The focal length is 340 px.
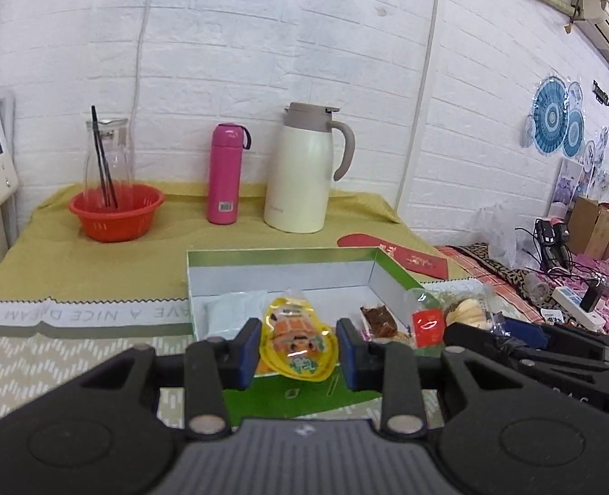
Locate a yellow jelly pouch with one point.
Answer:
[297, 341]

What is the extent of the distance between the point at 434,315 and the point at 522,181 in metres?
1.143

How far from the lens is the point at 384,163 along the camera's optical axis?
2.719 ft

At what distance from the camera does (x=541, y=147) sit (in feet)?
3.307

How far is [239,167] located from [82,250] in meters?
0.335

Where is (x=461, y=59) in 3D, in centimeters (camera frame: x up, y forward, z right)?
(51.8, 75.5, 43.1)

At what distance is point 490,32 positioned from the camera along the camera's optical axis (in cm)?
74.0

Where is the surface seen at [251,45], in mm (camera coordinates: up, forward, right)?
(414, 598, -110)

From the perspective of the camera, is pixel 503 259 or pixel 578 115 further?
pixel 578 115

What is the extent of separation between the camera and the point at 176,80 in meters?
0.582

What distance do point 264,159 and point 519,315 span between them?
1.972ft

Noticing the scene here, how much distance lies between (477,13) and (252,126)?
2.414ft

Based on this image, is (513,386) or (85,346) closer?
(513,386)

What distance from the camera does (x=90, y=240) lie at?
0.509m

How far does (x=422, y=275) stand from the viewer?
591 millimetres

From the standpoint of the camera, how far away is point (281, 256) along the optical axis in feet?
1.459

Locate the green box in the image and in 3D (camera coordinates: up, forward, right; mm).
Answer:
[297,395], at (-126, 268, -6)

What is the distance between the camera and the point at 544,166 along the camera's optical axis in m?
1.057

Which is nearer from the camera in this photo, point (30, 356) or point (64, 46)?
point (30, 356)
